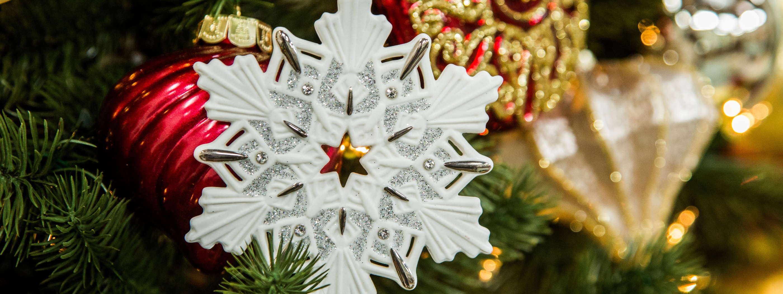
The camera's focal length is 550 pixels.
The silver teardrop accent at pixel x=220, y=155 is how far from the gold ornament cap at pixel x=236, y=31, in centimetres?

About 5.0 cm, straight-line.

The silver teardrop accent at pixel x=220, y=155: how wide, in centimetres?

About 0.4 cm.

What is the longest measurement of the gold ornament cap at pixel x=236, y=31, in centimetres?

2.7 cm, roughly.

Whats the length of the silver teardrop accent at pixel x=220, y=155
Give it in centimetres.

1.6 cm end to end.

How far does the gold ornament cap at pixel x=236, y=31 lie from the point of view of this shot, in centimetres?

It's 20.5 cm away.

